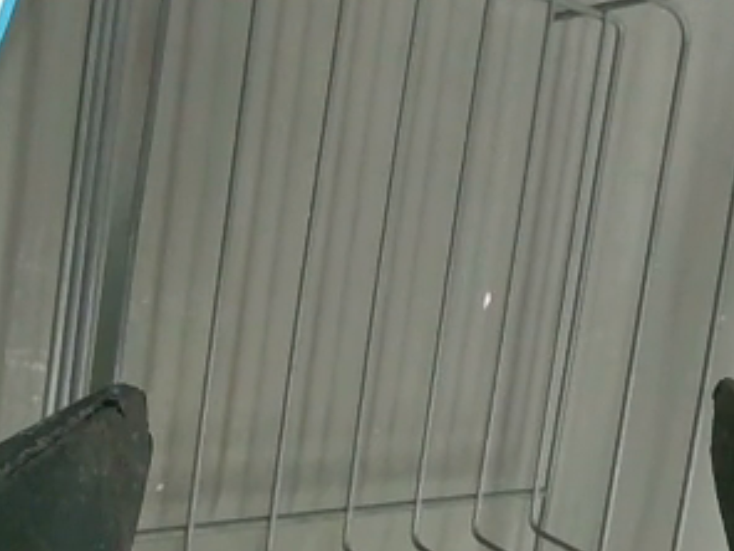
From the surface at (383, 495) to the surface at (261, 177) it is 5.3 inches.
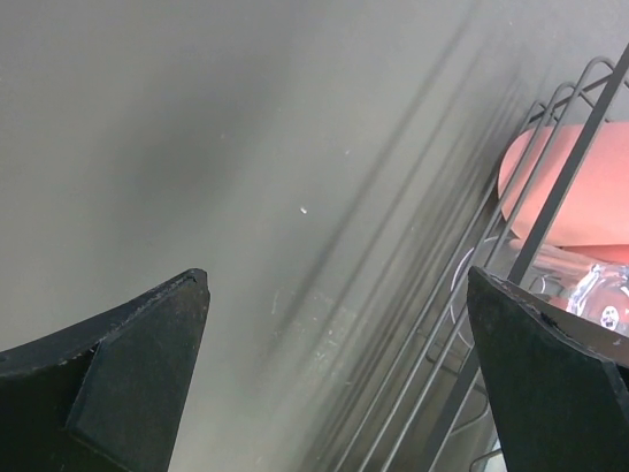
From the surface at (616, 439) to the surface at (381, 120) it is 10.3 inches.
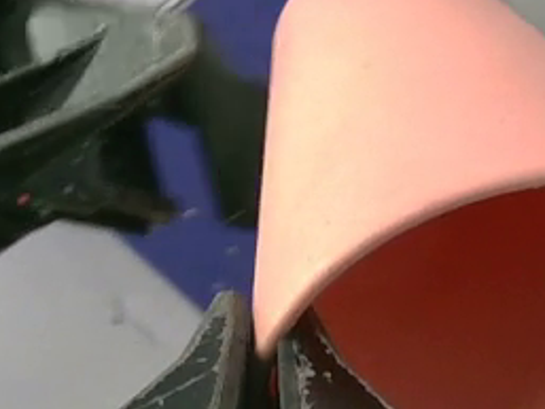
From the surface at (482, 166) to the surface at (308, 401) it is 1.5 inches.
